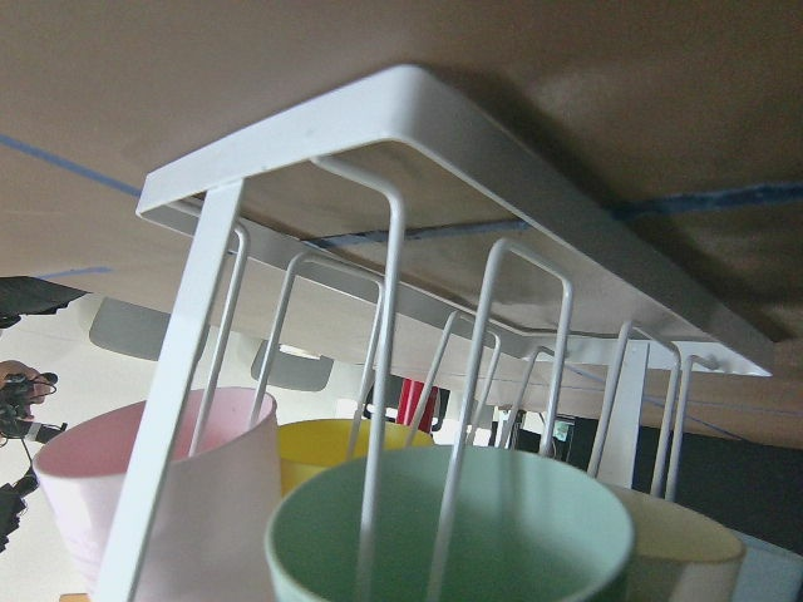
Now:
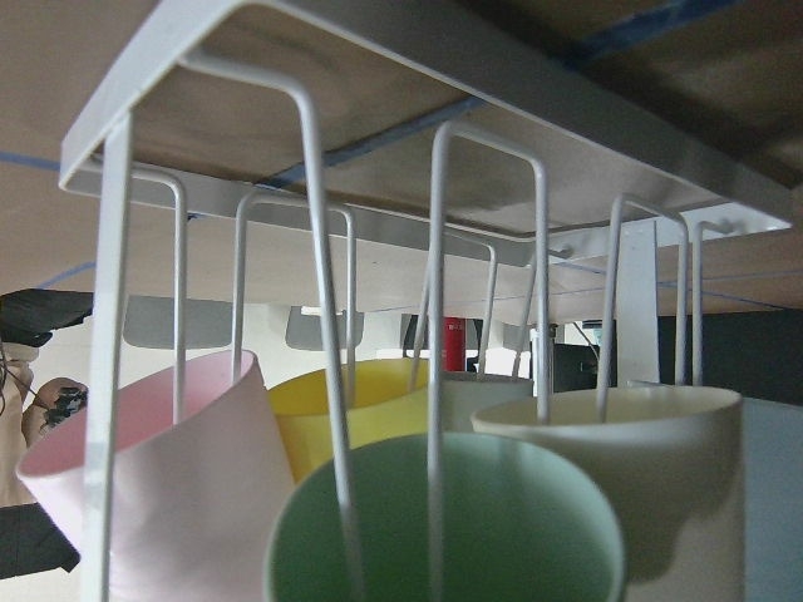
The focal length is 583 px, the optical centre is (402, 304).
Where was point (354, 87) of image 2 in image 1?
[429, 192]
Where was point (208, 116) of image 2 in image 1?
[292, 184]
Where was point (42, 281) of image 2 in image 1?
[44, 273]
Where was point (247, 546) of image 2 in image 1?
[234, 580]
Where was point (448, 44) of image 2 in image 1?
[529, 188]
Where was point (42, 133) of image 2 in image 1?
[135, 165]
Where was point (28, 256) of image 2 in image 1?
[49, 251]
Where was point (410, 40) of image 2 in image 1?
[503, 182]
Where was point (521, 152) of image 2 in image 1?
[557, 272]
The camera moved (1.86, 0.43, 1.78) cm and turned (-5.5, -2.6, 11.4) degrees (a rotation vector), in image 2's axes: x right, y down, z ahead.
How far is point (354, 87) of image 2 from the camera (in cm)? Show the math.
In image 1: (429, 192)
Lens distortion: small
Without the rotation = (429, 192) rotated by (5.5, 2.6, -11.4) degrees = (427, 127)
Disparity in x = 427 − 354 = 73 px
Pixels from centre = 427 − 402 = 25 px
Depth = (focal length × move right − pixels from centre × move ahead) / disparity = (583 × 1.86 − 25 × 1.78) / 73 = (1084.38 − 44.5) / 73 = 1039.88 / 73 = 14.2 cm
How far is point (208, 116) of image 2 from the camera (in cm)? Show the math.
In image 1: (292, 184)
Lens distortion: small
Without the rotation = (292, 184) rotated by (5.5, 2.6, -11.4) degrees = (289, 148)
Disparity in x = 289 − 208 = 81 px
Pixels from centre = 289 − 402 = -113 px
Depth = (focal length × move right − pixels from centre × move ahead) / disparity = (583 × 1.86 − (-113) × 1.78) / 81 = (1084.38 − (-201.14)) / 81 = 1285.52 / 81 = 15.9 cm
